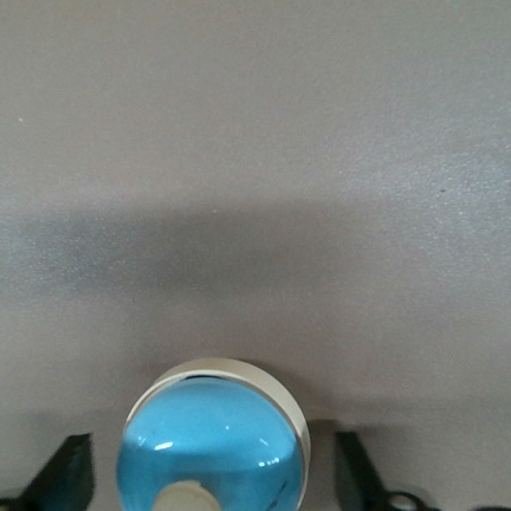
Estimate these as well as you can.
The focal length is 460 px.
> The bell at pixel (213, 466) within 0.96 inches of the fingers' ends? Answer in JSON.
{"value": false}
